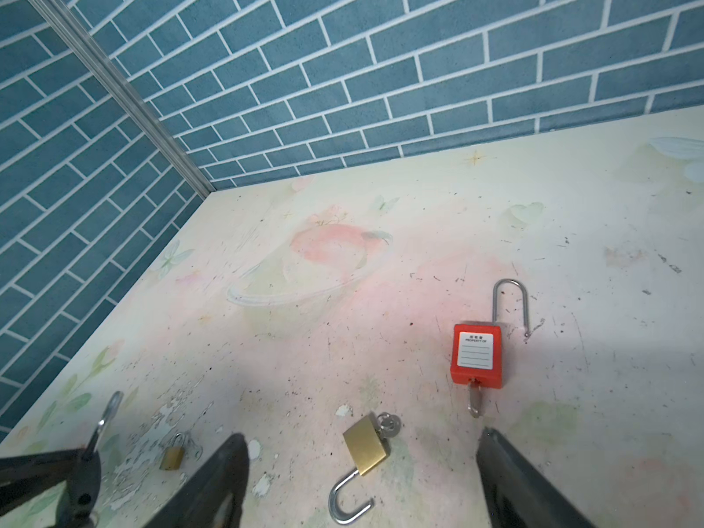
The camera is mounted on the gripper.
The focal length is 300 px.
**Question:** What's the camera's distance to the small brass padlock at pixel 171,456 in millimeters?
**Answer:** about 317 mm

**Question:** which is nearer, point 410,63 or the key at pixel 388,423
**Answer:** the key at pixel 388,423

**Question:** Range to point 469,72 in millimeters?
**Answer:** about 428 mm

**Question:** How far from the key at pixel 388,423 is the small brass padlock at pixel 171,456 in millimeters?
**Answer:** about 244 mm

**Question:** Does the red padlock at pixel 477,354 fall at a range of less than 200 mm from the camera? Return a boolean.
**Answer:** false

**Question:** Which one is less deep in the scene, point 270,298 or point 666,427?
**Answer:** point 666,427

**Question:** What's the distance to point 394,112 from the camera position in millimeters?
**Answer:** about 509 mm

